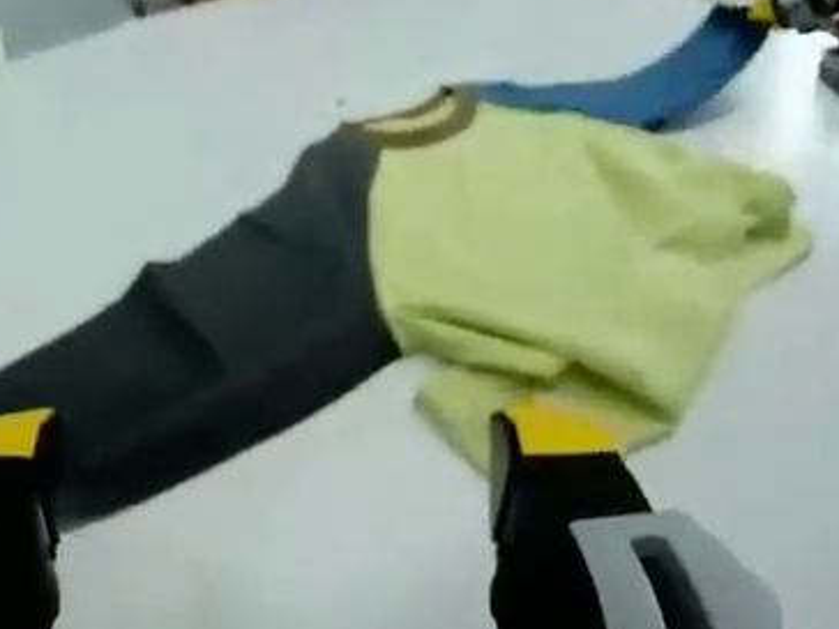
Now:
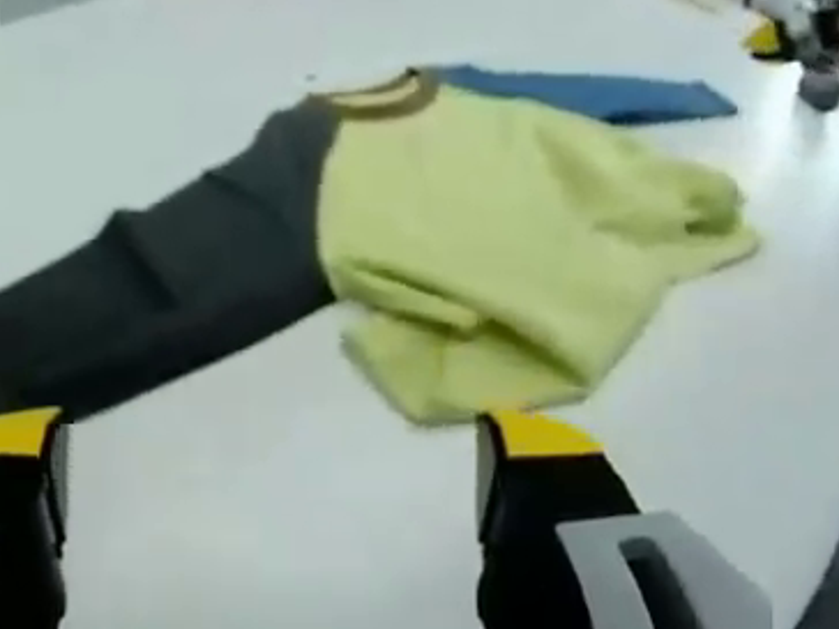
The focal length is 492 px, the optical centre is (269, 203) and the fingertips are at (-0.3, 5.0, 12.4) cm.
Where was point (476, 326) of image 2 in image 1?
[559, 372]
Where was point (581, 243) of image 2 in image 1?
[646, 264]
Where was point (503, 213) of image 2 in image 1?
[564, 239]
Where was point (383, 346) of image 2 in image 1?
[461, 403]
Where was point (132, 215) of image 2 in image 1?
[163, 267]
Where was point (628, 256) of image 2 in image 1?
[694, 275]
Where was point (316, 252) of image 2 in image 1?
[374, 301]
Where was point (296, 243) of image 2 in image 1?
[349, 291]
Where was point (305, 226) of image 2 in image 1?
[358, 273]
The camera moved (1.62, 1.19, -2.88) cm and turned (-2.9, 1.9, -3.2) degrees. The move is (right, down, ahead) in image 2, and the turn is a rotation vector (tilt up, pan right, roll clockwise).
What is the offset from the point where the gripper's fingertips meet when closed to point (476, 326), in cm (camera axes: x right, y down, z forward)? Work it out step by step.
In image 1: (559, 372)
Lens distortion: too large to triangulate
Depth ≈ 23.1 cm
Right of the camera ≈ 10.6 cm
Down from the camera ≈ 6.3 cm
Offset = (right, down, depth) - fingertips = (10.6, 6.3, 23.1) - (-0.3, 5.0, 12.4) = (10.9, 1.3, 10.7) cm
Would closing now pinch that exact spot? no
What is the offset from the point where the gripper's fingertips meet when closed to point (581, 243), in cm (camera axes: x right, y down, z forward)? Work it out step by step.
In image 1: (646, 264)
Lens distortion: too large to triangulate
Depth ≈ 26.8 cm
Right of the camera ≈ 20.0 cm
Down from the camera ≈ 2.5 cm
Offset = (right, down, depth) - fingertips = (20.0, 2.5, 26.8) - (-0.3, 5.0, 12.4) = (20.3, -2.5, 14.4) cm
Would closing now pinch that exact spot? no
